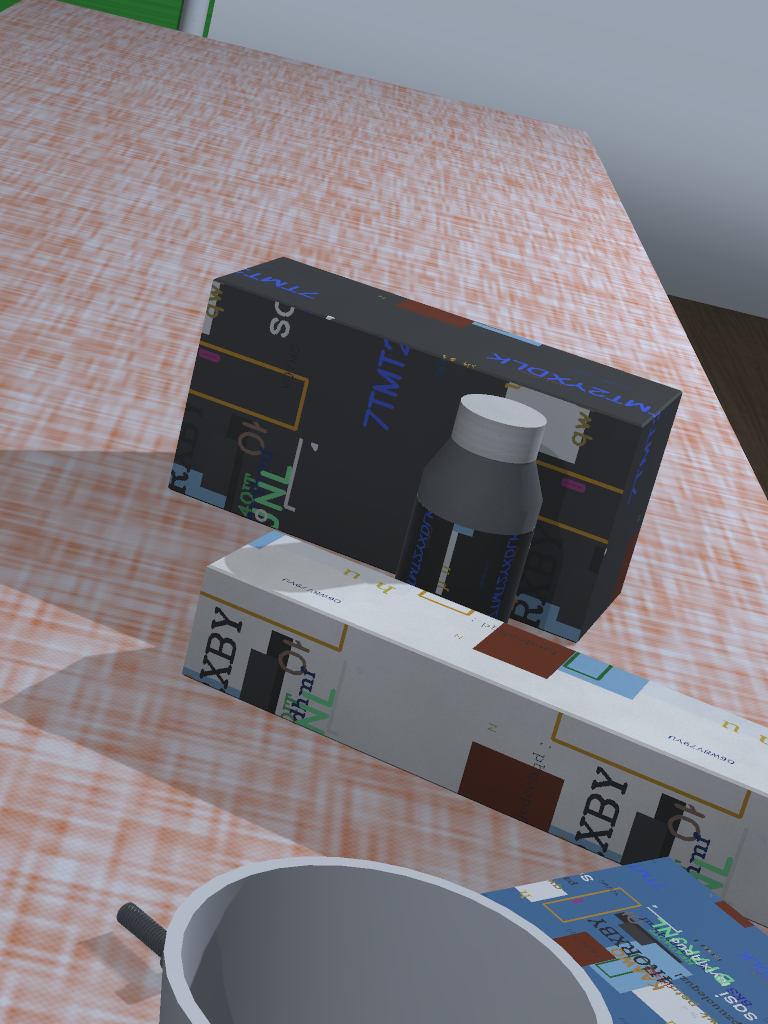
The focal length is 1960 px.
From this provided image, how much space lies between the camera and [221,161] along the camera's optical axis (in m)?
1.383

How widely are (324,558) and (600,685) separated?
10.2 cm

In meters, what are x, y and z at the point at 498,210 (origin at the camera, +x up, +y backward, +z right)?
(0.224, -1.461, 0.085)

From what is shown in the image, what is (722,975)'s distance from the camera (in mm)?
485

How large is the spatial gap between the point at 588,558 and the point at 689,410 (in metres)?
0.371

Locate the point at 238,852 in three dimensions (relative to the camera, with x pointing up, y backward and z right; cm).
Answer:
(-9.2, -53.4, -4.0)

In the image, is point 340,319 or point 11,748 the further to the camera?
point 340,319

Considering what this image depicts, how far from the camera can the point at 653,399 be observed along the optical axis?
2.400 feet

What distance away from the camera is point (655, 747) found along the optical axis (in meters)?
0.565

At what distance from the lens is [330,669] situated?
0.601 metres

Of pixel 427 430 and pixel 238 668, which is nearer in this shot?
pixel 238 668

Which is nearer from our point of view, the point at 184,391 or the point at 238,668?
the point at 238,668

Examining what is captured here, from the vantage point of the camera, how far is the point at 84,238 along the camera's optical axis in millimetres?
1097

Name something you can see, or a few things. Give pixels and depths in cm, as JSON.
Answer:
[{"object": "bottle", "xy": [477, 507], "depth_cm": 65.3}]

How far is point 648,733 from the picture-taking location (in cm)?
57.3

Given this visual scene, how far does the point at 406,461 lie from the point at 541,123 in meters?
1.254

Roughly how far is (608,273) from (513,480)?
0.717 m

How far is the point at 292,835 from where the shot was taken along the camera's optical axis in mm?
549
